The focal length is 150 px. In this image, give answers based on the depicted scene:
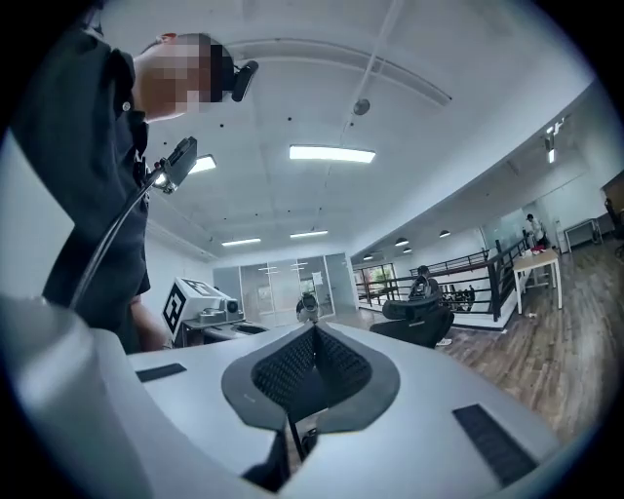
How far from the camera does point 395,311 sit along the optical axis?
29.67 inches

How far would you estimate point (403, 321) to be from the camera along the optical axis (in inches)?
28.92
